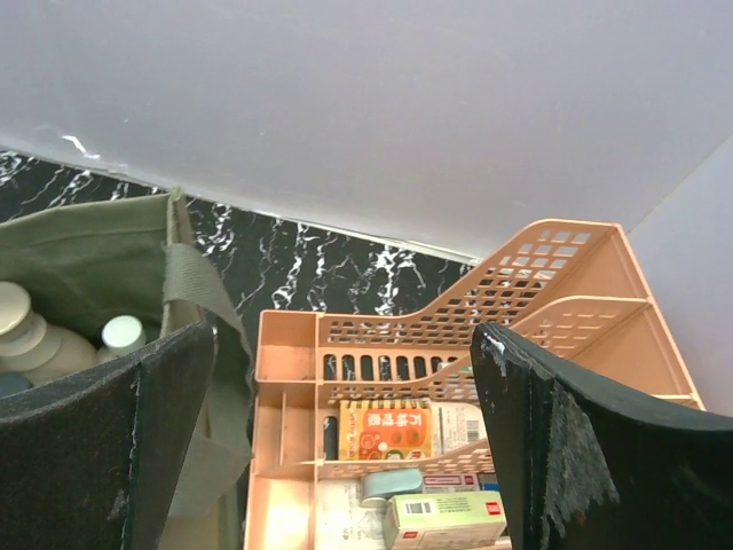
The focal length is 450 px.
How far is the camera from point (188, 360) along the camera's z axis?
12.5 cm

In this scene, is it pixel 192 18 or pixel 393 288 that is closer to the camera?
pixel 192 18

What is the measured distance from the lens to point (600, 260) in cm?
41.8

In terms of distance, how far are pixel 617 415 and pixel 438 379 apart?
1.357 feet

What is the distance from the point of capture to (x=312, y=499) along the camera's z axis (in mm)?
442

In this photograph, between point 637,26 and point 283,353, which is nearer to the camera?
point 637,26

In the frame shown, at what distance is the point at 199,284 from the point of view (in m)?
0.272

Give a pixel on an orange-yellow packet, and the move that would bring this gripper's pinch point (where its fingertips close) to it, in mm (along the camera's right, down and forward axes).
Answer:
(384, 429), offset (27, 149, 349)

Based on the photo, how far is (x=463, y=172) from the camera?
24.05 inches

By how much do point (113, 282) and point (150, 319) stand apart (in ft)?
0.232

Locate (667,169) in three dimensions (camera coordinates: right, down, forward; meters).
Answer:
(0.374, -0.137, 0.555)

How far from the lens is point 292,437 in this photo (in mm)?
500

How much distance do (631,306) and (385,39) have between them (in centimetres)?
36.9

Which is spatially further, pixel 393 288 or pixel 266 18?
pixel 393 288

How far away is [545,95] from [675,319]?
0.294 metres

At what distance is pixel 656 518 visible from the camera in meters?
0.064

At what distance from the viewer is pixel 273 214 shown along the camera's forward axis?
2.270ft

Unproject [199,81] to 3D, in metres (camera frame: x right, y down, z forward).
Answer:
(-0.210, -0.248, 0.562)
